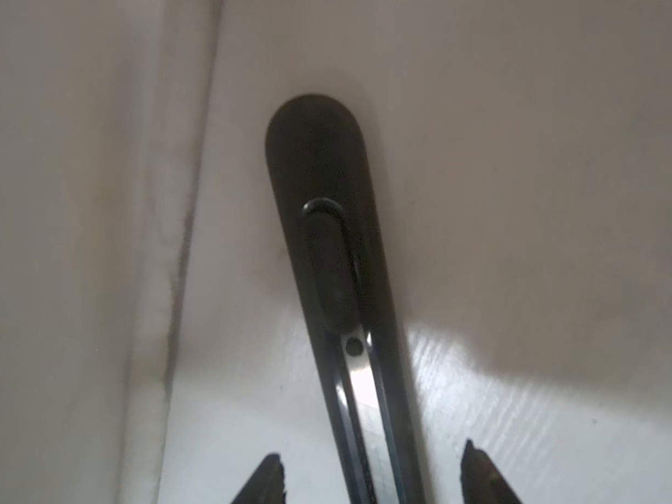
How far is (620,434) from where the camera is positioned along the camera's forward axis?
102mm

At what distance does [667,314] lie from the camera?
0.300 ft

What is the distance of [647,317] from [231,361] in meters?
0.131

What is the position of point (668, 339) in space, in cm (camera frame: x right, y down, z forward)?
(9.1, 2.2, 9.3)

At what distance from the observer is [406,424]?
0.113m

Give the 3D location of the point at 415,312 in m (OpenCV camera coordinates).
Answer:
(0.025, 0.018, 0.111)

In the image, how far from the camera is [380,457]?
0.116 metres

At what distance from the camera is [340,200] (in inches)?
3.83

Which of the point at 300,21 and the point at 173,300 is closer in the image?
the point at 300,21

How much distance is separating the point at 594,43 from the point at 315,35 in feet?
0.223

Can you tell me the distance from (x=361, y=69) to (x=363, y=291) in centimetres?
5.5

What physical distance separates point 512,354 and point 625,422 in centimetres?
3.8

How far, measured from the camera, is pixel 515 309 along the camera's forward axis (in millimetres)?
103

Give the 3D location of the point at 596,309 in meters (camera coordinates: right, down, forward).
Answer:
(0.073, 0.015, 0.096)

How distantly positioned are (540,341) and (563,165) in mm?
47

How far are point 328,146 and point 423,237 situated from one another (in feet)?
0.118

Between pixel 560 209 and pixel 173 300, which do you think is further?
pixel 173 300

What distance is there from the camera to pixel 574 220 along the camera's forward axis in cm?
9.3

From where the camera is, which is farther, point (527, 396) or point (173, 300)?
point (173, 300)

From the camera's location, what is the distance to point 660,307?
92 millimetres

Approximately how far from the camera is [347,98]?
10.2cm
